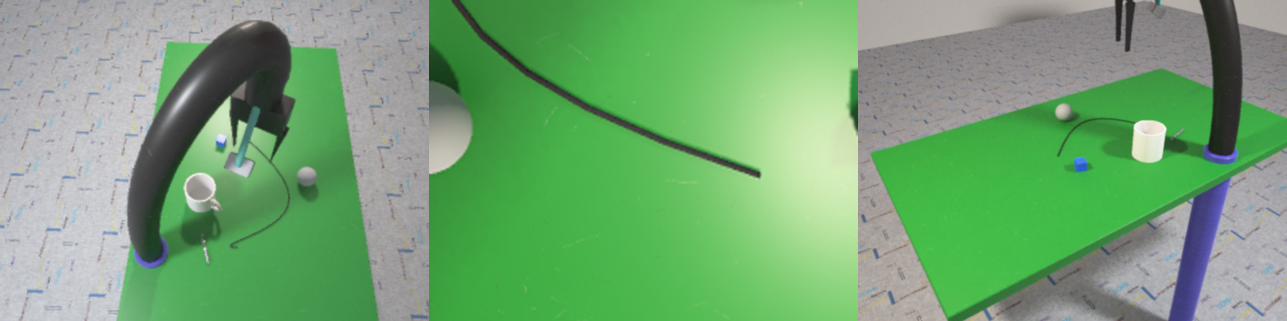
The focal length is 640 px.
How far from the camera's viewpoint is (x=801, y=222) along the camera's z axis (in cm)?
46.7

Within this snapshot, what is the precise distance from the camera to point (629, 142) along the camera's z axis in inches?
16.85

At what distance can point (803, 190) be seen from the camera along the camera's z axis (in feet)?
1.475

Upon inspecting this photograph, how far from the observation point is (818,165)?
17.19 inches

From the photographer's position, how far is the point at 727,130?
0.421 metres
